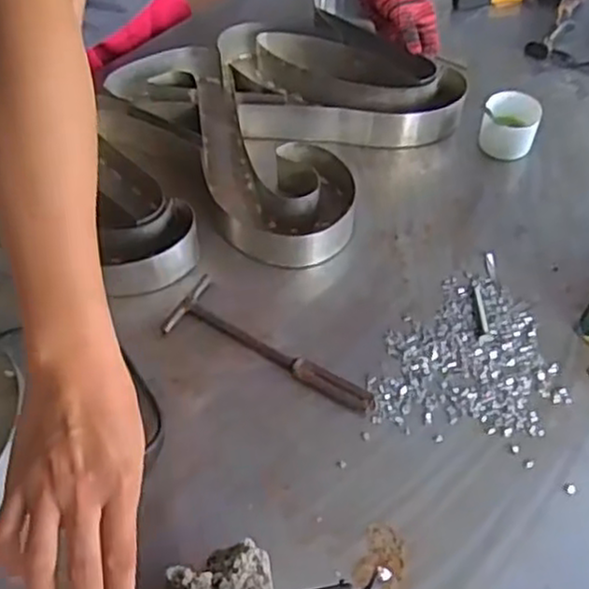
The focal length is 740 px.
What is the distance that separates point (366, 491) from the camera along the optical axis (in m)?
0.653

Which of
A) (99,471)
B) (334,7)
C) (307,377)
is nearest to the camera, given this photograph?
(99,471)

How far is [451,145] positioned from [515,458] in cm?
45.0

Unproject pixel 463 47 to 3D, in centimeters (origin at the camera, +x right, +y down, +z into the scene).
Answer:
(24.5, -35.8, 106.9)

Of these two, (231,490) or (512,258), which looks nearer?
(231,490)

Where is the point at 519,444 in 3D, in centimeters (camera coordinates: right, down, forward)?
(20.8, 13.9, 67.8)

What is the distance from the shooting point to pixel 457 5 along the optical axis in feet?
3.664

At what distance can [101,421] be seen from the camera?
47.0 centimetres

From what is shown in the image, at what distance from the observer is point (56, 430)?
0.460 meters

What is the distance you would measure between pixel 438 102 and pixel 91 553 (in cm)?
70.9

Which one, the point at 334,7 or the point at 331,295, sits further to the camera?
the point at 334,7

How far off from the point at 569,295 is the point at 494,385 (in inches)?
5.66

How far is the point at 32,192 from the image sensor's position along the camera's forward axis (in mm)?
480

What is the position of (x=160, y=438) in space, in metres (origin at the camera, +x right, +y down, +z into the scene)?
(-0.124, 0.133, 0.679)

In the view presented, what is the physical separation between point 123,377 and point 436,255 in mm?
429

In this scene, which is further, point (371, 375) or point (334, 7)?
point (334, 7)

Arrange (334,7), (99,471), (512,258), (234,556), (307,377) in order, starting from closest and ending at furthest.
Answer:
(99,471)
(234,556)
(307,377)
(512,258)
(334,7)

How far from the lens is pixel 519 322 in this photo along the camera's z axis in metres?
0.759

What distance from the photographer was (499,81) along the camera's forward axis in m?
1.017

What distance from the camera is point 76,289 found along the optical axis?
48.7cm

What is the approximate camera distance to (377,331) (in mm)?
750

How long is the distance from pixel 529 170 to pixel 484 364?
298 mm

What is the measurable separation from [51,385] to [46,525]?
3.36 inches
